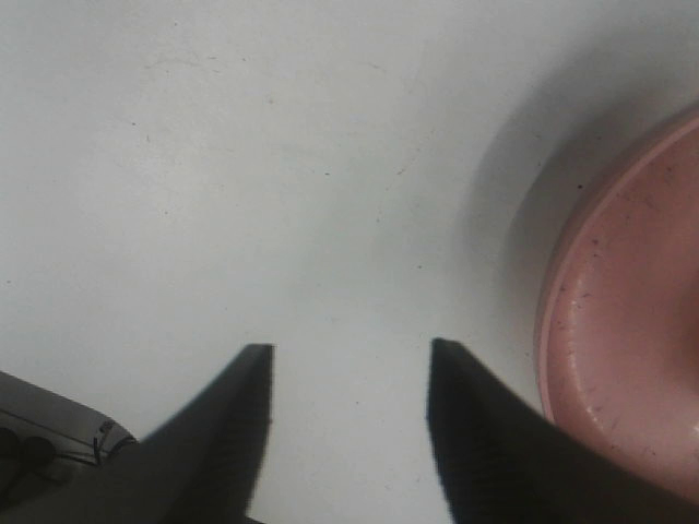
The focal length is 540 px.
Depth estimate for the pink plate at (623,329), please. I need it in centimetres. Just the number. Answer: 24.1
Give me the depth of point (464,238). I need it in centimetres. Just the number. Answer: 23.2
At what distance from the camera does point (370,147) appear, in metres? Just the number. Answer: 0.222
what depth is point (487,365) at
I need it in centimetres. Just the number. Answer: 24.9
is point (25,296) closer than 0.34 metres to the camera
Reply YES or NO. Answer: YES
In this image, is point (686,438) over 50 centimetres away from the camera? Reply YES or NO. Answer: NO
